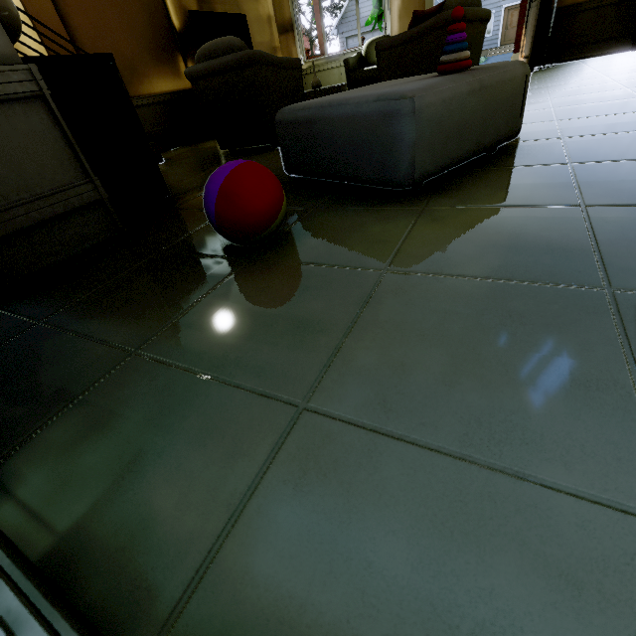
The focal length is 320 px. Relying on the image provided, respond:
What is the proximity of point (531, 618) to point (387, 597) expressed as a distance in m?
0.14

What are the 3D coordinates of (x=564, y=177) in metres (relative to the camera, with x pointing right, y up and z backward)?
(0.97, 0.55, -1.25)

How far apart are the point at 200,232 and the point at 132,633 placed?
140cm

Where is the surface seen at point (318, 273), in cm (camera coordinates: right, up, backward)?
(0, 14, -97)

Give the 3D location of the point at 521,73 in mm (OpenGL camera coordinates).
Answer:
(940, 1134, -1472)

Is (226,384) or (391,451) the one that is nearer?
(391,451)

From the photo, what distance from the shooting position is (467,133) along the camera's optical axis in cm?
140

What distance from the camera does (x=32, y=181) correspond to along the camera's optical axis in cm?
126

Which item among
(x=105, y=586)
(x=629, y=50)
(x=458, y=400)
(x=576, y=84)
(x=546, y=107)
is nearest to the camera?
(x=105, y=586)

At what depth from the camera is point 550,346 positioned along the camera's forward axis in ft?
1.96

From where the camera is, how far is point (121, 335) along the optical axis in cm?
89

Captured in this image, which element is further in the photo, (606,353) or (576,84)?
(576,84)

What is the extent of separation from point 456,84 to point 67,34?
4.73 meters

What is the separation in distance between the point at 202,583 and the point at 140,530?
0.13 meters

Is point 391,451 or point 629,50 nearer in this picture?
point 391,451

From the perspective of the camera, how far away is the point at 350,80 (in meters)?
5.61

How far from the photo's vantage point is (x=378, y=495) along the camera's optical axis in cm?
44

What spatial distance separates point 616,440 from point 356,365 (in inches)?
15.8

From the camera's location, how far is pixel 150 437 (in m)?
0.59

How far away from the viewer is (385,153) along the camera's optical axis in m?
1.29

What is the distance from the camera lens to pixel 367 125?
1.29 metres

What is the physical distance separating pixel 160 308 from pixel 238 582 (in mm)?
780

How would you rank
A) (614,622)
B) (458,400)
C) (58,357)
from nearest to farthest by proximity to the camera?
(614,622) → (458,400) → (58,357)
